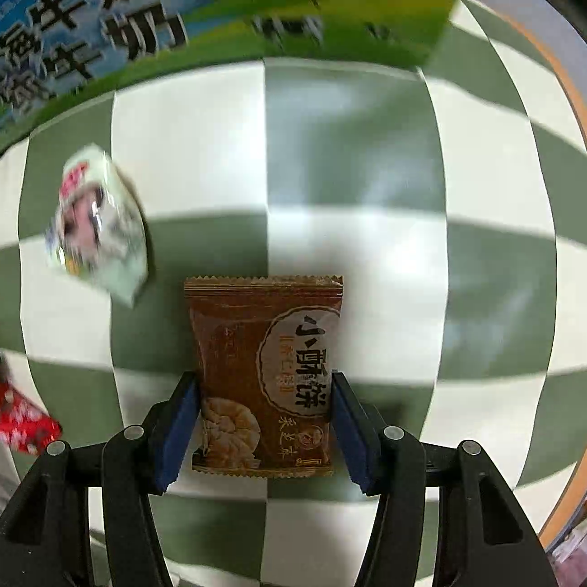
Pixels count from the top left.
Question: Scanning upward from the bottom edge of the image, which of the brown biscuit packet @ x=263, y=333 or the pale green snack packet @ x=95, y=235 do you hit last?
[A] the pale green snack packet
[B] the brown biscuit packet
Answer: [A]

Question: To switch this shot from landscape to portrait, suppose you rotate it a quarter turn to the right, clockwise. Would the brown biscuit packet @ x=263, y=333 then sit above or below the pale green snack packet @ x=95, y=235?
[A] below
[B] above
Answer: [A]

Question: To stop the pale green snack packet @ x=95, y=235 from being pushed sideways into the brown biscuit packet @ x=263, y=333, which side of the pale green snack packet @ x=95, y=235 should a stopper go on, left or right, as the camera sees it?
[A] left
[B] right
Answer: [B]

